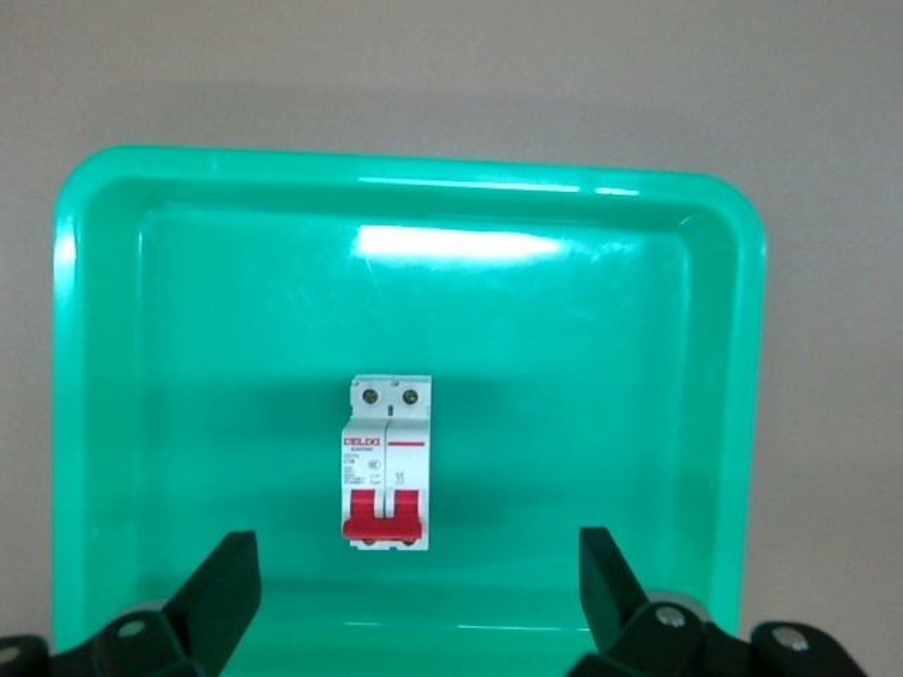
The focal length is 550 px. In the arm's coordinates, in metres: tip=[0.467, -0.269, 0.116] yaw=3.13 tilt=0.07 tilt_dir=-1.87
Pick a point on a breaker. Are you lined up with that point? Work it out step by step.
Breaker: pixel (387, 430)
Where the gripper would land: (424, 477)
Error right in the image ≈ -0.015 m
Error up in the image ≈ 0.019 m
Image right, in the arm's axes = (cos(yaw), sin(yaw)) = (cos(3.13), sin(3.13)) = (-1.000, 0.012)
Image up, in the arm's axes = (-sin(yaw), cos(yaw)) = (-0.012, -1.000)
Move = error right · image right + error up · image up = -0.015 · (-1.000, 0.012) + 0.019 · (-0.012, -1.000) = (0.015, -0.019) m
Goal = tip + move = (0.467, -0.269) + (0.015, -0.019) = (0.482, -0.288) m
Distance to move = √(0.015² + (-0.019)²) = 0.024 m
Lined up (within 0.02 m)? 0.024 ≥ 0.02, so no
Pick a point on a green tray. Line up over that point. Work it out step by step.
Green tray: pixel (574, 306)
Where the gripper would land: (424, 477)
Error right in the image ≈ 0.078 m
Error up in the image ≈ 0.070 m
Image right, in the arm's axes = (cos(yaw), sin(yaw)) = (cos(3.13), sin(3.13)) = (-1.000, 0.012)
Image up, in the arm's axes = (-sin(yaw), cos(yaw)) = (-0.012, -1.000)
Move = error right · image right + error up · image up = 0.078 · (-1.000, 0.012) + 0.070 · (-0.012, -1.000) = (-0.079, -0.069) m
Goal = tip + move = (0.467, -0.269) + (-0.079, -0.069) = (0.388, -0.338) m
Distance to move = √((-0.079)² + (-0.069)²) = 0.105 m
Lined up before moving (within 0.02 m)? 0.105 ≥ 0.02, so no
